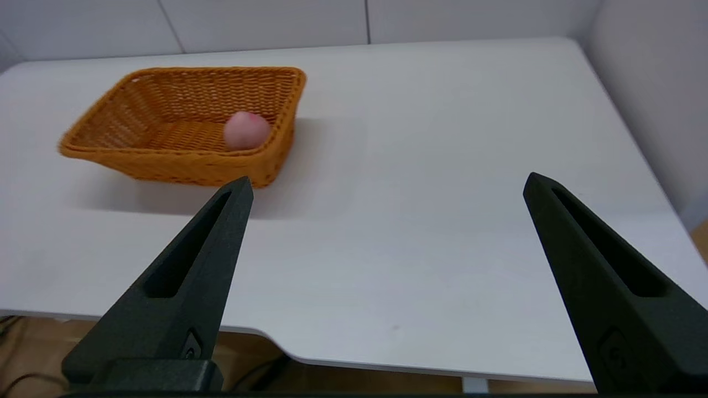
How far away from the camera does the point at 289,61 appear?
66.8 cm

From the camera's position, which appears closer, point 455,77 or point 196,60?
point 455,77

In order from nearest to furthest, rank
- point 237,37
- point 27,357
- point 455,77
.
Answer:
point 455,77 → point 237,37 → point 27,357

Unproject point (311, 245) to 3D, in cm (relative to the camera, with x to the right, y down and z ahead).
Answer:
(-4.7, 4.8, 39.1)

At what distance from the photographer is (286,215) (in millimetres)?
423

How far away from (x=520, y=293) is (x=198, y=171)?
375 millimetres

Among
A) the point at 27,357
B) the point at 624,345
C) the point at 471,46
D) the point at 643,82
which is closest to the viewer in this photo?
the point at 624,345

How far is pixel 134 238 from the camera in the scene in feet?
1.407

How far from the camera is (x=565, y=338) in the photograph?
11.71 inches

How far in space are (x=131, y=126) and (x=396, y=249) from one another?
0.434 m

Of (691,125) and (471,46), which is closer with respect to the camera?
(691,125)

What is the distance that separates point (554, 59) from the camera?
56.7 cm

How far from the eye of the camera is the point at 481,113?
503 millimetres

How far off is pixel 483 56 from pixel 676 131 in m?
0.299

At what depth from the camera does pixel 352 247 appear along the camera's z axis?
38.2 cm

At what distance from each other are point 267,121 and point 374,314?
1.097ft

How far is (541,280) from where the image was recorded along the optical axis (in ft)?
1.094

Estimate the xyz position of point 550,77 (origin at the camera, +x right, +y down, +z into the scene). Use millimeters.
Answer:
(297, -189, 539)

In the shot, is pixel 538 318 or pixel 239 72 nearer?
pixel 538 318

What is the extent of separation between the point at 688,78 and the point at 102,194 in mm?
729

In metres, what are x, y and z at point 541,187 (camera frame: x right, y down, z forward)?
(0.060, -0.005, 0.114)

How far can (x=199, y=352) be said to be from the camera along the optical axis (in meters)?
0.082

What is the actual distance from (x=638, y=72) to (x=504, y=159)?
227mm
